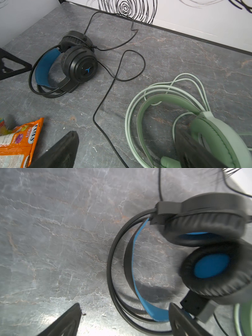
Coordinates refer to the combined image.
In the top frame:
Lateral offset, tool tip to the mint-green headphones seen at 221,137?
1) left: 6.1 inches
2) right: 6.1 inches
2
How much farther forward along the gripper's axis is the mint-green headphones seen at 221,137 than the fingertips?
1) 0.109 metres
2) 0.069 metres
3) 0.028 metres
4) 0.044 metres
4
